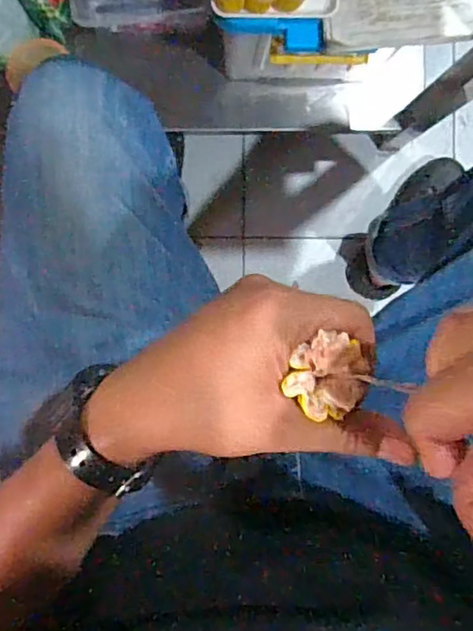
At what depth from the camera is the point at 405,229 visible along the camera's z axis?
0.90 m

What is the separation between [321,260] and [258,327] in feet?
2.64

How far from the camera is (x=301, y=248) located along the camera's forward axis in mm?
1035

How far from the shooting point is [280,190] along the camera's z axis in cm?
102.6

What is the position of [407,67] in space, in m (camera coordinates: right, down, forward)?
(0.278, -0.406, 0.892)

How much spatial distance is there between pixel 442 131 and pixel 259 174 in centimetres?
35.4

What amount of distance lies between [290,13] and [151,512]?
549mm

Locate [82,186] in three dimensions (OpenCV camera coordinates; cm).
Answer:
(-12.4, -10.3, 42.9)

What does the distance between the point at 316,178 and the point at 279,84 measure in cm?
19.3

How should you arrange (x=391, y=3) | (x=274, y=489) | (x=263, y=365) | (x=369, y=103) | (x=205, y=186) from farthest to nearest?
(x=205, y=186) > (x=369, y=103) > (x=391, y=3) > (x=274, y=489) > (x=263, y=365)

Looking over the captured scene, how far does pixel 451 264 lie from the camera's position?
0.49 metres

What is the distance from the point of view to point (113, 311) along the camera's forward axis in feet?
1.41

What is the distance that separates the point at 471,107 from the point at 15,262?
92.9 centimetres

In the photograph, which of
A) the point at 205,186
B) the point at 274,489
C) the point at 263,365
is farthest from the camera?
the point at 205,186

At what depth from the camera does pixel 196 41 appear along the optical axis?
33.80 inches

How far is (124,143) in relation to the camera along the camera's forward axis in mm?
450

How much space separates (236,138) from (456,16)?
47.0cm

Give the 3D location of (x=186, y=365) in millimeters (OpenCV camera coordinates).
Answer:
(-24, 24, 266)

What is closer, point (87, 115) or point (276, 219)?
point (87, 115)

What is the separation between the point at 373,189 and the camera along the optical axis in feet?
3.39

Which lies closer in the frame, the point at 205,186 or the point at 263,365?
the point at 263,365

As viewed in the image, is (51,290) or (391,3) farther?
(391,3)

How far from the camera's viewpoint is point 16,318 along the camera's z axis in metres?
0.43
